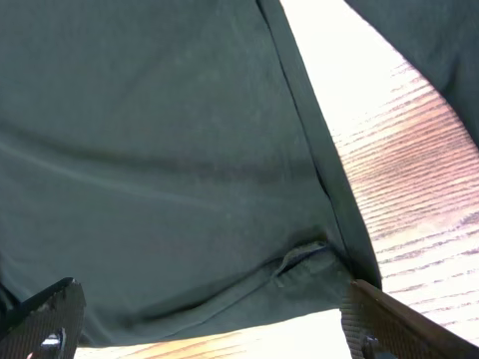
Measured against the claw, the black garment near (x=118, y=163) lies left.
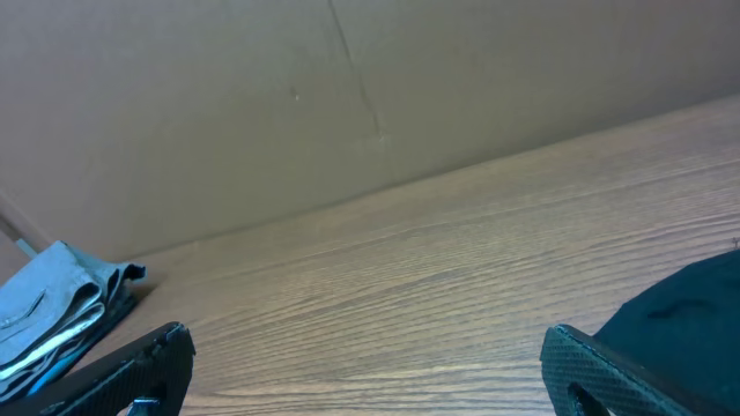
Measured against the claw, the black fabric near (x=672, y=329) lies right.
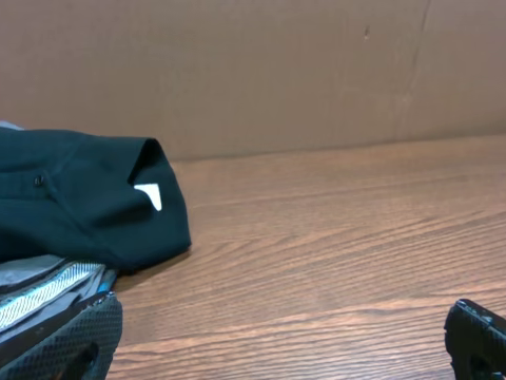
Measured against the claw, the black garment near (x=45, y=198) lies left.
